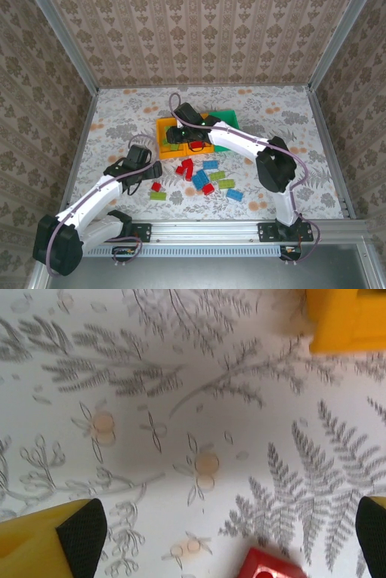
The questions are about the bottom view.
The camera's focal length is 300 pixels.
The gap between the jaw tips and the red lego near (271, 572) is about 2.7 in.
